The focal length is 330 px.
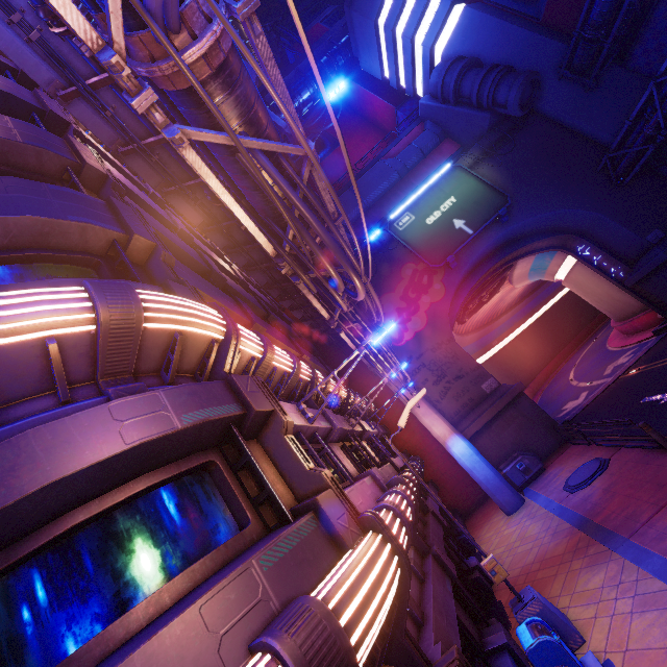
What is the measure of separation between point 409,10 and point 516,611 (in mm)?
43269

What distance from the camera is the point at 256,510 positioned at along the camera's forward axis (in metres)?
4.48

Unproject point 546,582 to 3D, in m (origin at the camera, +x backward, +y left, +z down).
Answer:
(-9.82, -6.28, 7.32)

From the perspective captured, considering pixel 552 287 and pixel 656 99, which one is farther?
pixel 552 287

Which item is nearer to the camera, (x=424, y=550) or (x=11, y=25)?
(x=11, y=25)

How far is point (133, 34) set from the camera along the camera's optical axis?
4426 millimetres

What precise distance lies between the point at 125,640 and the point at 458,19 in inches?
1614

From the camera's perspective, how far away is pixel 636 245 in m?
22.4

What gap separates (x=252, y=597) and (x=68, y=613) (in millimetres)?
1785

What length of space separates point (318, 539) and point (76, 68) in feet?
33.7

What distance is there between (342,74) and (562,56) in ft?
85.4

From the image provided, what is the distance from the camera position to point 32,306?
154 inches

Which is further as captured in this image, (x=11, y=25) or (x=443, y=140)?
(x=443, y=140)

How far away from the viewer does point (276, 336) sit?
14.4m

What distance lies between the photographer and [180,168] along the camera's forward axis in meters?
10.0

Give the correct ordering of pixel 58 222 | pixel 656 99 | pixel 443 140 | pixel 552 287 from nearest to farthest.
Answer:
1. pixel 58 222
2. pixel 656 99
3. pixel 443 140
4. pixel 552 287

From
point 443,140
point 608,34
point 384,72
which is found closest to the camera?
point 608,34

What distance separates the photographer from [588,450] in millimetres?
15648

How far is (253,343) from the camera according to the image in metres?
7.31

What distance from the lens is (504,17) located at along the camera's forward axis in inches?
1023

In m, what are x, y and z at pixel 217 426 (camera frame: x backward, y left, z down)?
(-4.67, 1.63, 1.31)

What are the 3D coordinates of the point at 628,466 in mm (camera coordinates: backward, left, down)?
(-11758, -10417, 4685)

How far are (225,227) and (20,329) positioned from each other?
8.39 m
